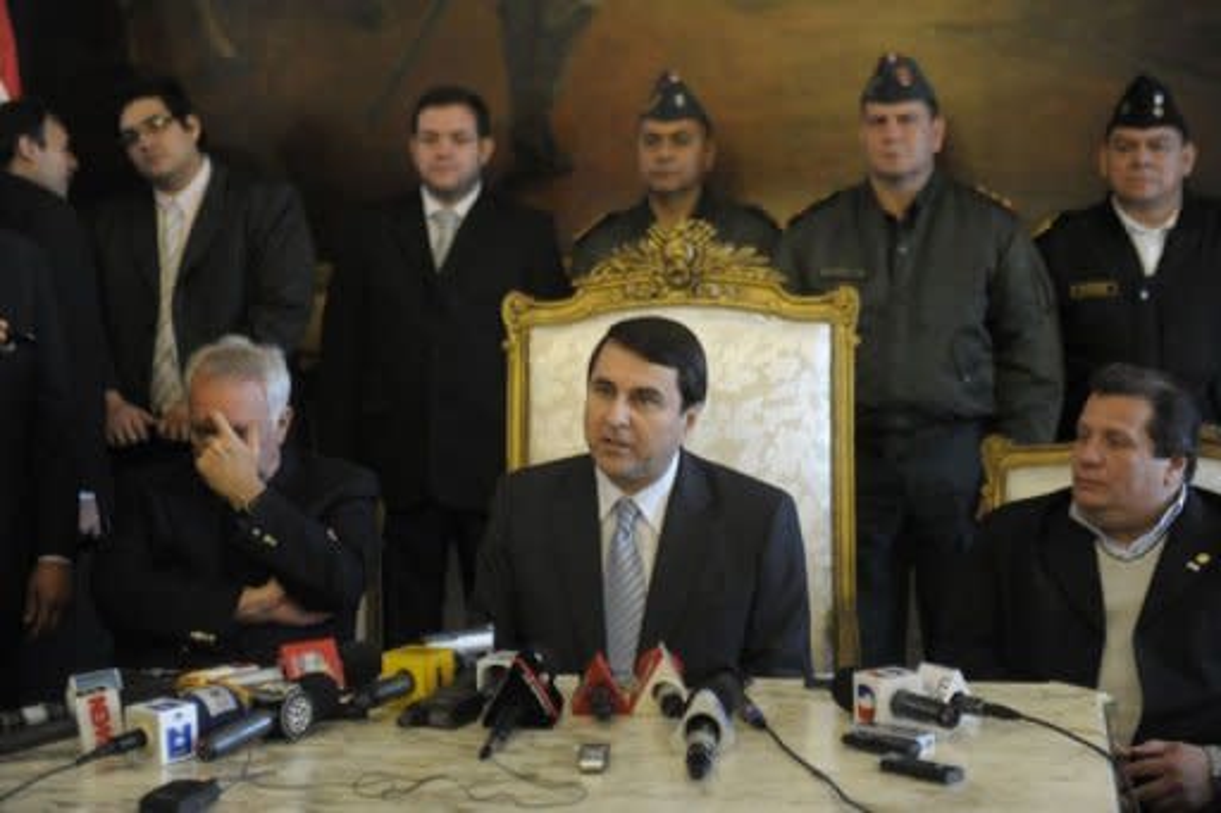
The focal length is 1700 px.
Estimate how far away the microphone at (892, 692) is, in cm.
221.7
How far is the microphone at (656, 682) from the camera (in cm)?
229.9
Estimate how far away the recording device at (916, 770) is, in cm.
198.8
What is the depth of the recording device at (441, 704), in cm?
225.8
